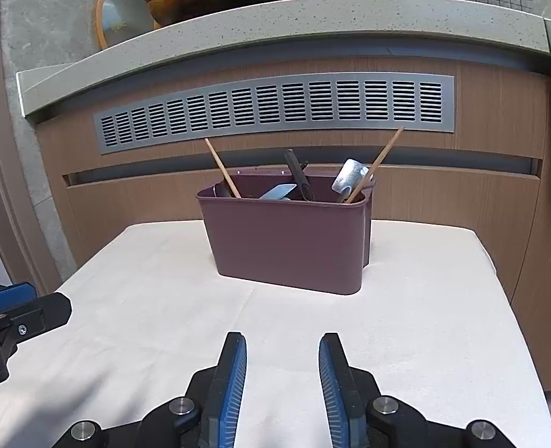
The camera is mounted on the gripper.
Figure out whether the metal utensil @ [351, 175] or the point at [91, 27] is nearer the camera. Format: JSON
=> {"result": "metal utensil @ [351, 175]"}
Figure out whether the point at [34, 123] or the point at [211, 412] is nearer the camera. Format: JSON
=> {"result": "point at [211, 412]"}
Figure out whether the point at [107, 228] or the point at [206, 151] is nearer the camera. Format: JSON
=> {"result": "point at [206, 151]"}
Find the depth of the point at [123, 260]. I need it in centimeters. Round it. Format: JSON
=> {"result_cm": 47}
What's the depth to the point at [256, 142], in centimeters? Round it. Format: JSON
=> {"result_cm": 48}
